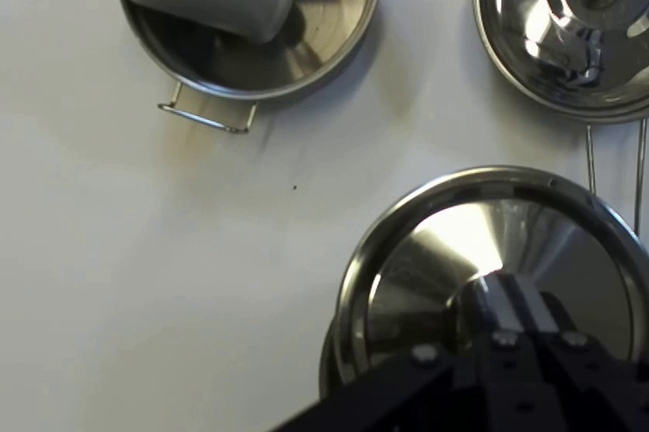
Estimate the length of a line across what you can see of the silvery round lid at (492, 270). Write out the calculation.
Actual size ≈ 9.9 cm
Edge pixels: (339, 289), (646, 253)
Size in the image = √((646 - 339)² + (289 - 253)²) = 309 px
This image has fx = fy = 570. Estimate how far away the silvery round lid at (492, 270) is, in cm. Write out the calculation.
Distance = focal length · actual size / size in the image = 570 · 9.9 / 309 = 18.3 cm
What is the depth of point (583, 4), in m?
0.204
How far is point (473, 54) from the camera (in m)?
0.238
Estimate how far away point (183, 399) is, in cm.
24.8
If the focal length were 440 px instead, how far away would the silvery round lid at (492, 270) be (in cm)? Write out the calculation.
Distance = focal length · actual size / size in the image = 440 · 9.9 / 309 = 14.1 cm
